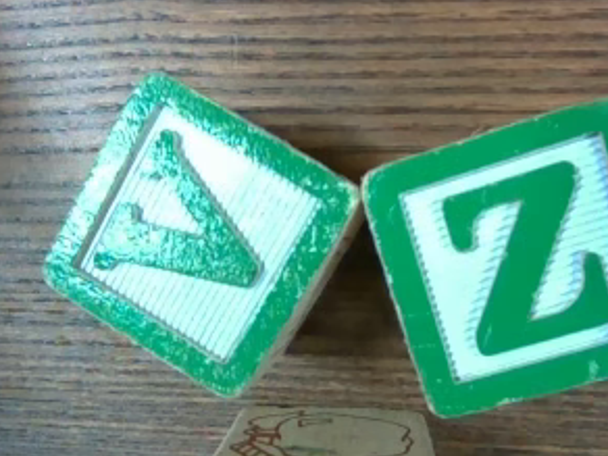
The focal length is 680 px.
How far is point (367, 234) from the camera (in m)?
0.107
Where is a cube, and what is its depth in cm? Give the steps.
Location: (519, 213)
Endpoints: (492, 132), (566, 388)
Span in the image = sqrt((566 - 492)**2 + (388 - 132)**2) = 266 px
Actual span ~ 3.0 cm
Depth = focal length * actual span / span in the image = 680 * 3.0 / 266 = 7.7 cm
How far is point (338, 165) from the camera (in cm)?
10.8
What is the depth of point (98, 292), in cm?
8.4
